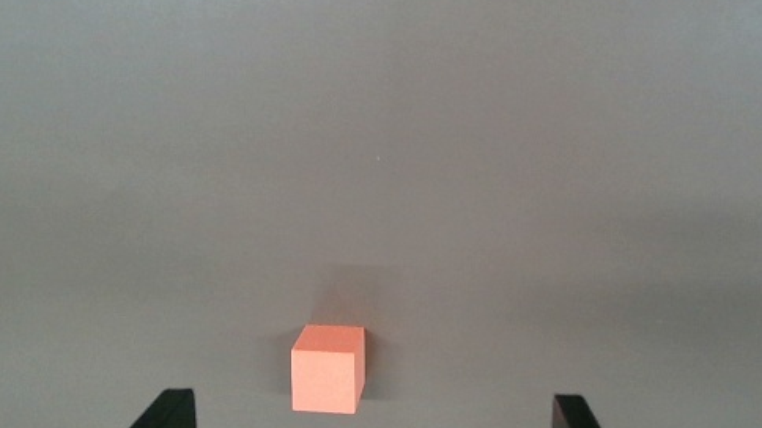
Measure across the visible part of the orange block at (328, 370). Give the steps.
Actual size ≈ 8.1 cm
Endpoints: (328, 326), (328, 411)
Size in the image = 411 − 326 = 85 px
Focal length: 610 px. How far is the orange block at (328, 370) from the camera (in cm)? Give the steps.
Distance from the camera = focal length × actual size ÷ size in the image = 610 × 8.1 ÷ 85 = 58.1 cm
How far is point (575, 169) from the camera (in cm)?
57.8
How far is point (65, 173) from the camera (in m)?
0.605
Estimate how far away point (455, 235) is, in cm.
59.8
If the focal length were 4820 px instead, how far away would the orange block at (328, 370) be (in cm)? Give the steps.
Distance from the camera = focal length × actual size ÷ size in the image = 4820 × 8.1 ÷ 85 = 459.3 cm
